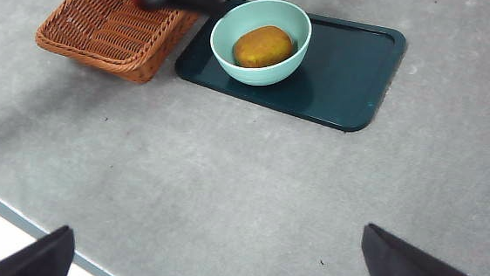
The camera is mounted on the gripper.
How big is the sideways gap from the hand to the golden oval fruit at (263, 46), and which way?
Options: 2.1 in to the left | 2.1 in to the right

2.1 in to the right

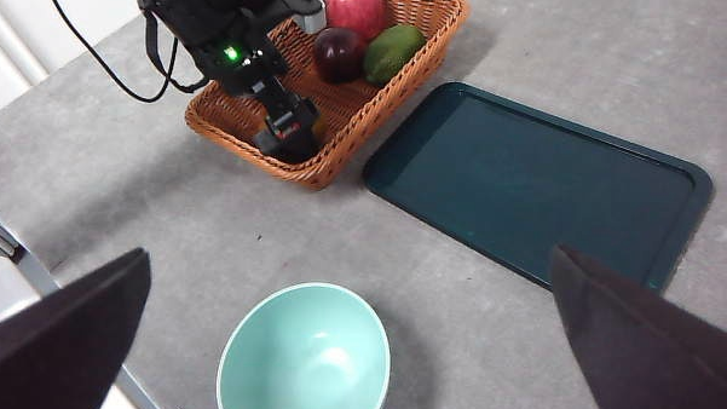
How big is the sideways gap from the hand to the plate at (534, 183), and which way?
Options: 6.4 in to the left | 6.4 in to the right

6.4 in to the right

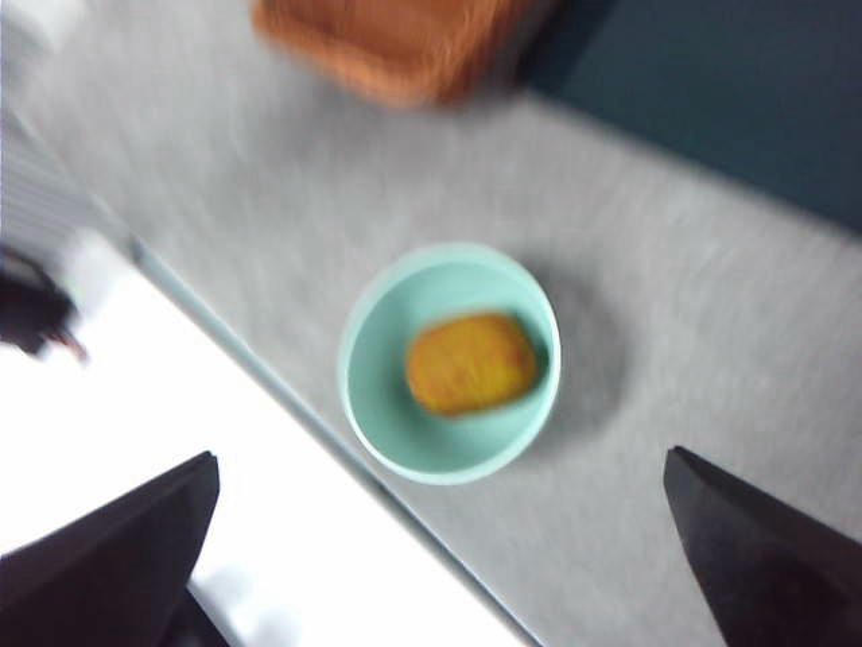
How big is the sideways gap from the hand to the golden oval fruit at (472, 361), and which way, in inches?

0.6 in to the right

